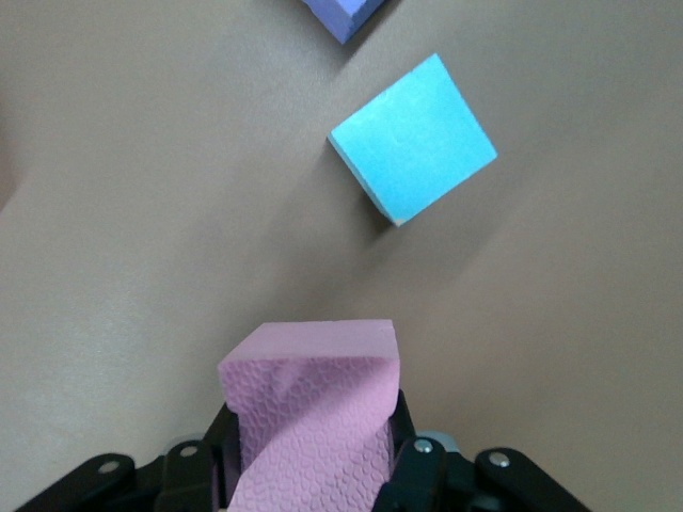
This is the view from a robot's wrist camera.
which is deeper the surface at x=393, y=137 or the surface at x=96, y=306
surface at x=96, y=306
Estimate the true distance between the surface at x=520, y=321 and the surface at x=438, y=137. I need it in m.
0.161
Give the depth of the surface at x=385, y=133 relative to the camera. I need it in m.
0.199
Where along the depth axis is the surface at x=453, y=283, counting from the camera in m?
0.282
depth of the surface at x=520, y=321
I need it in m.
0.293
What's the camera's distance to the surface at x=338, y=470 in m?
0.134
Compute the depth of the surface at x=438, y=137 in camera coordinates. I need it in m.
0.201
